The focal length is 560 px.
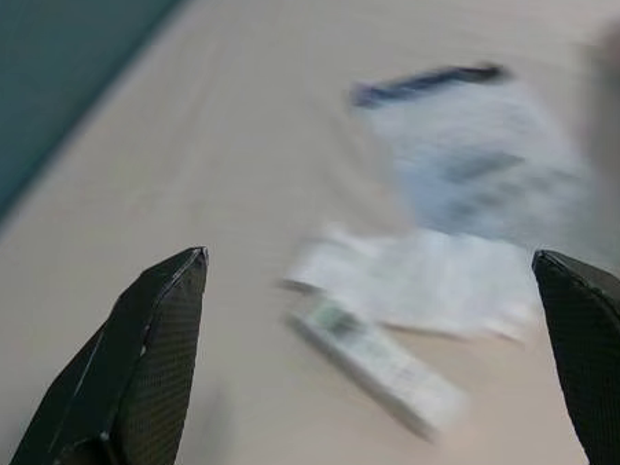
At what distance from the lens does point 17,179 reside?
57.5 centimetres

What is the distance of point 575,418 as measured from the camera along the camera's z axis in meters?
0.096

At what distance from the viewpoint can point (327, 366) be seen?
433 mm

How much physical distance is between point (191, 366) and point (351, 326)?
12.95 inches

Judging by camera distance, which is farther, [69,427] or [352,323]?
[352,323]

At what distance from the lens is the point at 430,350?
17.00 inches

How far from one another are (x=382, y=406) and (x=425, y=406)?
0.133ft

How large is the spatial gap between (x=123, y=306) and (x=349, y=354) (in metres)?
0.336

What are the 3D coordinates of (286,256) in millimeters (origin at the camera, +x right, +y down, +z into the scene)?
(-20, 21, 506)

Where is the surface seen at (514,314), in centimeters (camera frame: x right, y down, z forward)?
(15.6, 6.2, 43.1)

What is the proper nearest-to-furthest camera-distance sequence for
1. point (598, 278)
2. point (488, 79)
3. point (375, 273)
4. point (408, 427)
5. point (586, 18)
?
point (598, 278) < point (408, 427) < point (375, 273) < point (488, 79) < point (586, 18)

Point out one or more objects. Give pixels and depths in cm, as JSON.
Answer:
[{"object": "crumpled white paper", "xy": [415, 278], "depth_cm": 46.7}]

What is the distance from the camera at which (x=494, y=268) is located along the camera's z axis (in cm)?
46.0

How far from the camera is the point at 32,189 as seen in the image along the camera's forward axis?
57.6 centimetres

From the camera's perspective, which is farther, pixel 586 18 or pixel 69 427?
pixel 586 18

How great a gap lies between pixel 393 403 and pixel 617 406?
0.330 metres

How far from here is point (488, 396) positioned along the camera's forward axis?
405 mm

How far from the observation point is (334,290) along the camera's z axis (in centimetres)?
47.0
